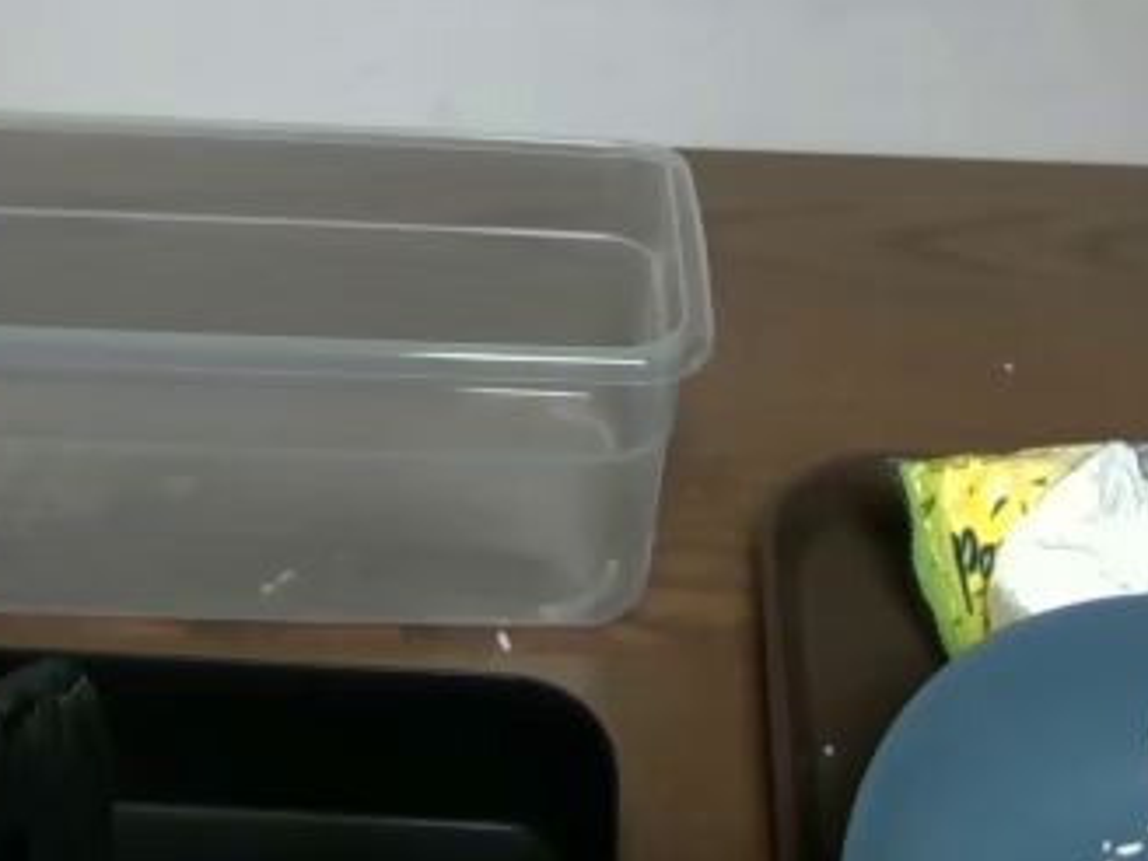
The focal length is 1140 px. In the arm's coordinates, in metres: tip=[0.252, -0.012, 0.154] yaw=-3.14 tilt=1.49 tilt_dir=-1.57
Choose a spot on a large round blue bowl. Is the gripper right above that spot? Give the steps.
Large round blue bowl: pixel (1009, 848)
Spot straight below the gripper: below the picture
Offset right in the picture ≈ 0.096 m
Offset up in the picture ≈ 0.094 m
Picture right, in the arm's axes = (cos(yaw), sin(yaw)) = (cos(-3.14), sin(-3.14)) = (-1.000, -0.002)
Picture up, in the arm's axes = (-sin(yaw), cos(yaw)) = (0.002, -1.000)
Move = offset right × picture right + offset up × picture up = 0.096 × (-1.000, -0.002) + 0.094 × (0.002, -1.000) = (-0.096, -0.094) m
Target = tip + move = (0.252, -0.012) + (-0.096, -0.094) = (0.156, -0.106) m
Length of the move = √((-0.096)² + (-0.094)²) = 0.134 m
Lined up (within 0.02 m)? 0.134 ≥ 0.02, so no
